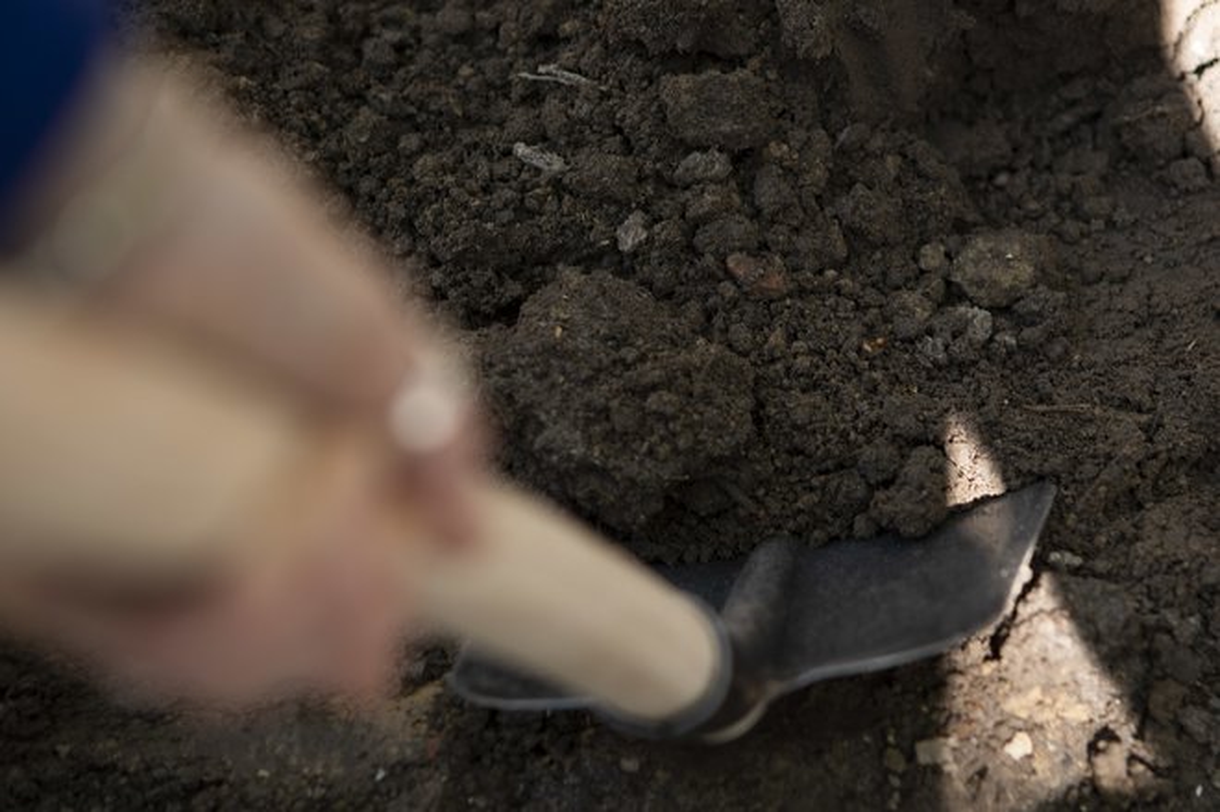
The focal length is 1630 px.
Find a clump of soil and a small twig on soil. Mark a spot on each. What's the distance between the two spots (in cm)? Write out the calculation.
Clump of soil: at (616, 396), depth ~ 46.5 cm
Small twig on soil: at (559, 76), depth ~ 53.3 cm
Difference across the image ~ 10.7 cm
Depth difference = 53.3 - 46.5 = 6.8 cm
Straight-line distance = sqrt(difference across the image**2 + depth difference**2) = sqrt(10.7**2 + 6.8**2) = 12.7 cm
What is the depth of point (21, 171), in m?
0.310
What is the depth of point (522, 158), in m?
0.525
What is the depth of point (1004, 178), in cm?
55.9
